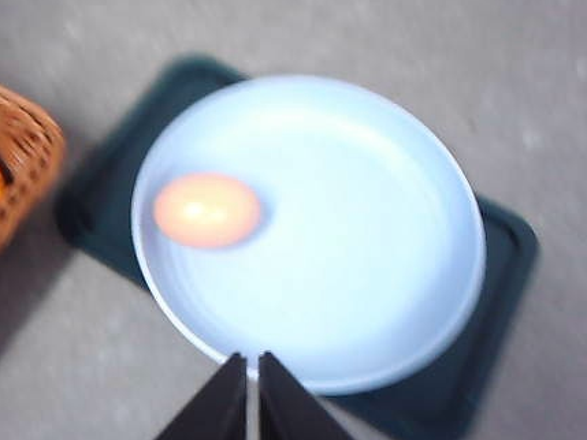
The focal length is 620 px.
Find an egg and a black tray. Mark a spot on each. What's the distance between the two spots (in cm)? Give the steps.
Egg: at (205, 209), depth: about 33.9 cm
Black tray: at (427, 409), depth: about 33.6 cm
Offset in the image plane: about 16.2 cm
Depth offset = 33.9 - 33.6 = 0.3 cm
Straight-line distance = sqrt(offset in the image plane^2 + depth offset^2) = sqrt(16.2^2 + 0.3^2) = 16.2 cm
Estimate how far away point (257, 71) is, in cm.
44.2
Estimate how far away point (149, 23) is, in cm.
45.6
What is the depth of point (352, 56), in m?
0.456
